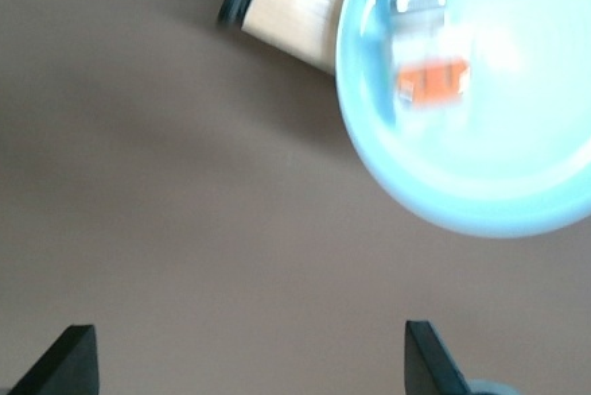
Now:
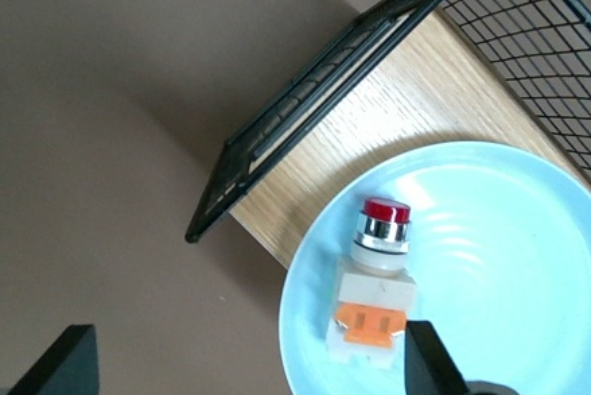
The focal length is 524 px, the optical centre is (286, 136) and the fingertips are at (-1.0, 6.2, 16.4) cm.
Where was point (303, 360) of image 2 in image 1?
[384, 147]
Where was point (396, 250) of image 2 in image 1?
[434, 4]
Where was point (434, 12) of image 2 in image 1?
out of view
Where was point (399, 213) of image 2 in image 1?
out of view
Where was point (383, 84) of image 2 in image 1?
out of view
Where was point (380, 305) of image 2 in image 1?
[437, 60]
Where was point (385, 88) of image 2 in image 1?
out of view
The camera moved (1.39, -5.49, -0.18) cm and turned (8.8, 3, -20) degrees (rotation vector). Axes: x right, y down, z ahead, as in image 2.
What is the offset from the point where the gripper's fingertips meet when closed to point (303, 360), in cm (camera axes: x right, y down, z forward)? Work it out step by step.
In image 1: (384, 147)
Lens distortion: small
With the camera's turn undone = (384, 147) rotated by (-8.8, -3, 20) degrees = (334, 255)
Shift in y = 255 - 360 = -105 px
Pixels from centre = 255 - 136 = 119 px
Depth = (focal length * move down - pixels from centre * move ahead) / shift = (524 * (-5.49) - 119 * (-0.18)) / (-105) = (-2876.76 - (-21.42)) / (-105) = -2855.34 / (-105) = 27.2 cm
Right of the camera = (x - centre x) * depth / focal length = (303 - 286) * 27.2 / 524 = 0.9 cm
Down from the camera = (y - centre y) * depth / focal length = (360 - 136) * 27.2 / 524 = 11.6 cm
From the fingertips = (right, down, depth) - fingertips = (0.9, 11.6, 27.2) - (-1.0, 6.2, 16.4) = (1.9, 5.4, 10.8) cm
If I closed now, would that point be between the fingertips? no
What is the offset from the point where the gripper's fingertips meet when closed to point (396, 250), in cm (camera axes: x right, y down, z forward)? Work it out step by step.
In image 1: (434, 4)
Lens distortion: small
With the camera's turn undone = (434, 4) rotated by (-8.8, -3, 20) degrees = (424, 138)
Shift in y = 138 - 250 = -112 px
Pixels from centre = 138 - 136 = 2 px
Depth = (focal length * move down - pixels from centre * move ahead) / shift = (524 * (-5.49) - 2 * (-0.18)) / (-112) = (-2876.76 - (-0.36)) / (-112) = -2876.4 / (-112) = 25.7 cm
Right of the camera = (x - centre x) * depth / focal length = (396 - 286) * 25.7 / 524 = 5.4 cm
Down from the camera = (y - centre y) * depth / focal length = (250 - 136) * 25.7 / 524 = 5.6 cm
From the fingertips = (right, down, depth) - fingertips = (5.4, 5.6, 25.7) - (-1.0, 6.2, 16.4) = (6.4, -0.6, 9.3) cm
If I closed now, would that point be between the fingertips? no
